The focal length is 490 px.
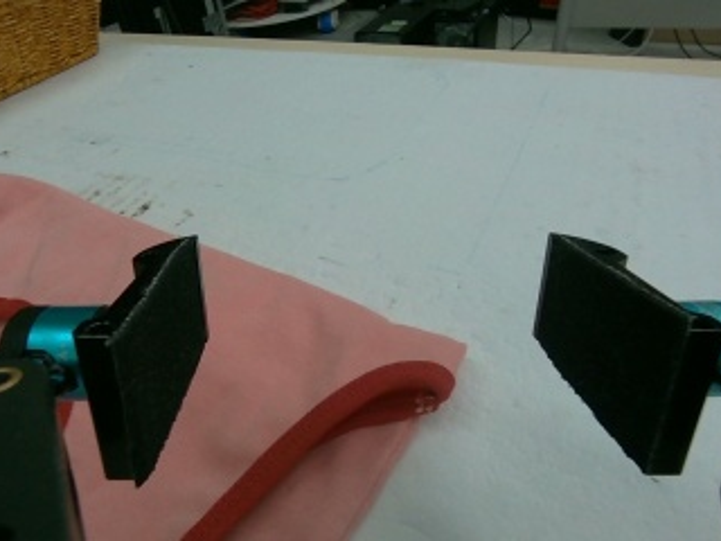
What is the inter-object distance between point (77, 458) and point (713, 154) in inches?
13.13

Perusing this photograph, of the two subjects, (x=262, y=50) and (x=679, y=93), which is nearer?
(x=679, y=93)

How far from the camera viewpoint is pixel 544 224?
24.3 centimetres

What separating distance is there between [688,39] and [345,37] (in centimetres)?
144.7

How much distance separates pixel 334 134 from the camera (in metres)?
0.334

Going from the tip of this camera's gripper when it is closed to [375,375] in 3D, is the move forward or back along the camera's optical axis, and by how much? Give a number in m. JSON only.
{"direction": "forward", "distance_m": 0.044}

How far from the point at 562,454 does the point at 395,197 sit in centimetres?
15.6

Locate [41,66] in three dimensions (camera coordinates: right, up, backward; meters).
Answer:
(-0.331, 0.212, -0.480)

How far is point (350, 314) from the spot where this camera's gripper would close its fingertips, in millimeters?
90

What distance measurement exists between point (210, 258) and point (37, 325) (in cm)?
16.6

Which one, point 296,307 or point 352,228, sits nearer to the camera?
point 296,307

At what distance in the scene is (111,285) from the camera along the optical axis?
0.724 ft

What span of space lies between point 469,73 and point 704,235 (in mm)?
225

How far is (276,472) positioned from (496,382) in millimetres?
83

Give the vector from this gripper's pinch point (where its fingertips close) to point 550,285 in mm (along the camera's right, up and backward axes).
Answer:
(39, 3, 9)

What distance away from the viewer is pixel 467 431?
16.5 cm

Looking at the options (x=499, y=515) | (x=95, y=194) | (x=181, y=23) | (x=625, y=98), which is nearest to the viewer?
(x=499, y=515)

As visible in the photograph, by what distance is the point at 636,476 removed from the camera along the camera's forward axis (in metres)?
0.151

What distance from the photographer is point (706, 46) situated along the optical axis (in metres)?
1.966

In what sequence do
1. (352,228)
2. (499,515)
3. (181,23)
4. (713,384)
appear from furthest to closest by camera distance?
(181,23)
(352,228)
(499,515)
(713,384)

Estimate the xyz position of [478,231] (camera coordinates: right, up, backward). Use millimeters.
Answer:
(57, 19, -243)

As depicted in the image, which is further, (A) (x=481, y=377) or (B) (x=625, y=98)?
(B) (x=625, y=98)

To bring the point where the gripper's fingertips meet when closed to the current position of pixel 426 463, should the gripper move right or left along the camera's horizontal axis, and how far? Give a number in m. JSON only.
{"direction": "right", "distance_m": 0.021}

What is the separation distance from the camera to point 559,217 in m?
0.246

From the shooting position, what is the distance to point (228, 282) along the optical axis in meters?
0.225

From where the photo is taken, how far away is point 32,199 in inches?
10.62

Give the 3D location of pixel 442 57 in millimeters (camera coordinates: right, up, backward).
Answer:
(70, 182, -424)
